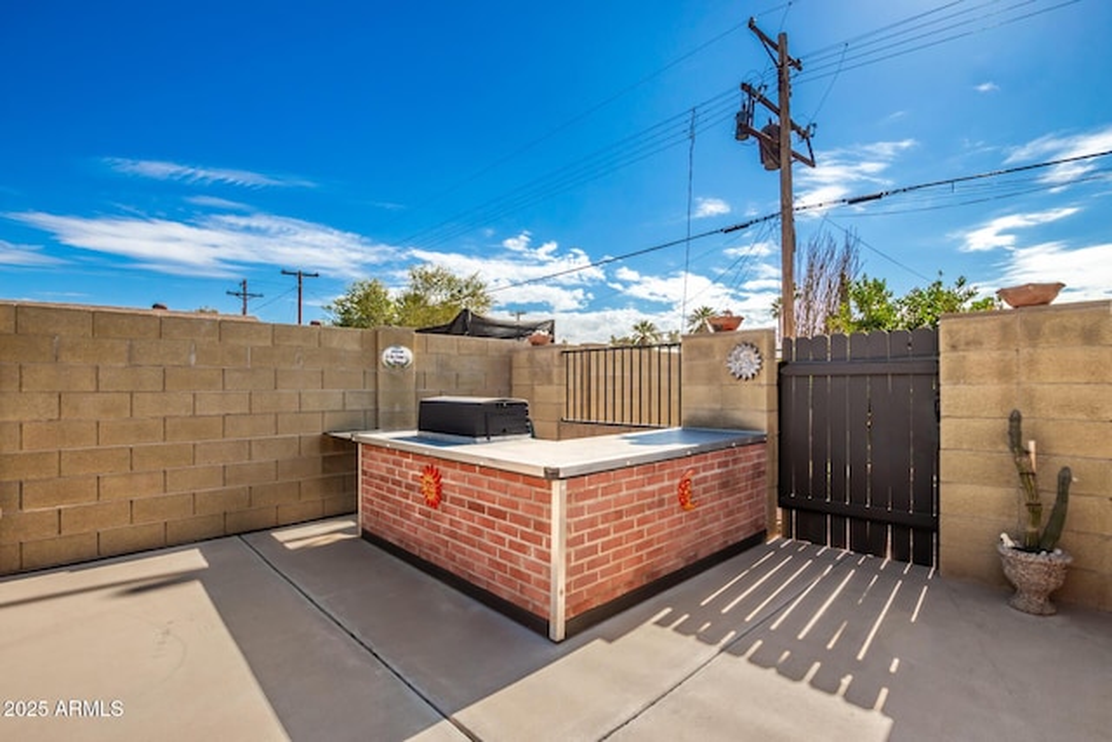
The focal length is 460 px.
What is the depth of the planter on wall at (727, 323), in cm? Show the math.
Edges: (708, 324), (743, 319)
Real span ≈ 31.7 cm
Span in the image = √((743 - 708)² + (324 - 319)²) = 35 px
Distance = focal length × real span / span in the image = 460 × 31.7 / 35 = 416.6 cm
